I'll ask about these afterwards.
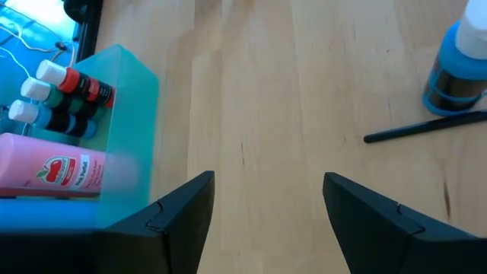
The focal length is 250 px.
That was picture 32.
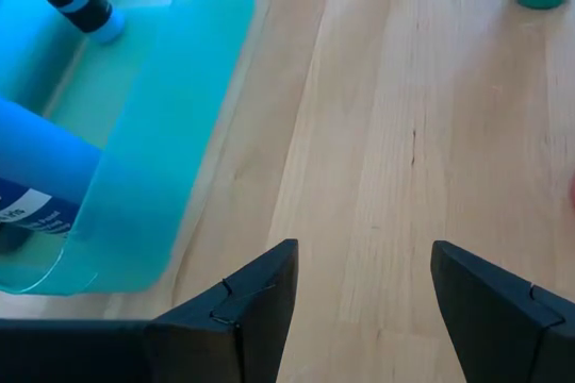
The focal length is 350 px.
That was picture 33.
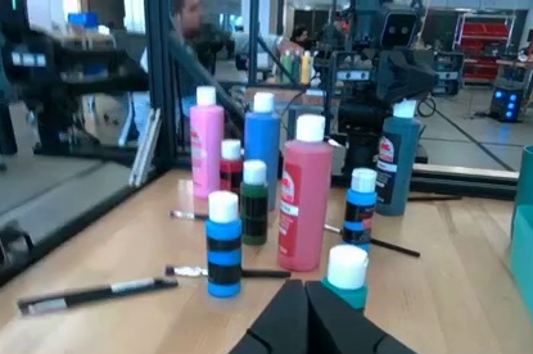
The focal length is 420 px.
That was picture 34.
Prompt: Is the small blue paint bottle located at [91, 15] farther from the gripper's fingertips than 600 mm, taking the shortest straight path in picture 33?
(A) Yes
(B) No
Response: (B)

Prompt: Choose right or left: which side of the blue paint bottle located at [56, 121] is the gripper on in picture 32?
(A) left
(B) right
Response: (B)

